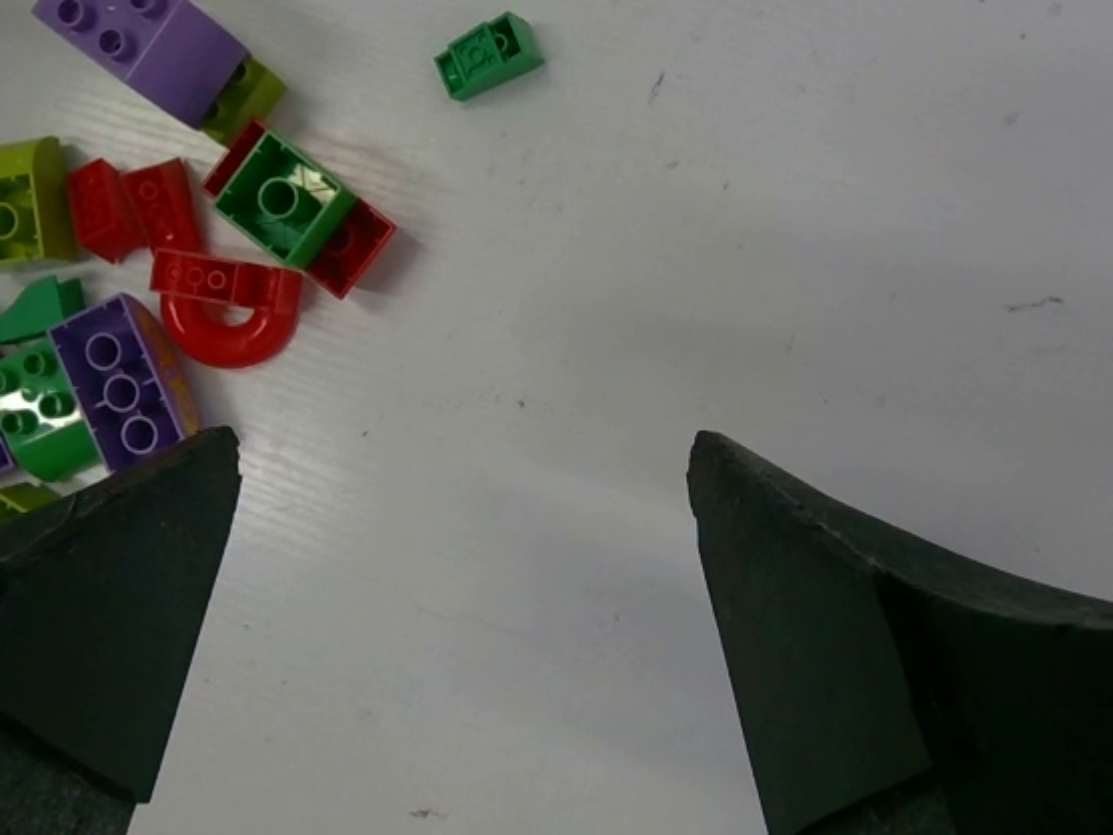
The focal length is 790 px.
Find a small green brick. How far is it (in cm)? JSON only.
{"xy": [497, 53], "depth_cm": 26.5}
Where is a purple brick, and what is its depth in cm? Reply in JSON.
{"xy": [105, 3], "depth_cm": 23.5}
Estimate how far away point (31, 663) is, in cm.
8.3
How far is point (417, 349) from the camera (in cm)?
28.6
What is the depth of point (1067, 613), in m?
0.07
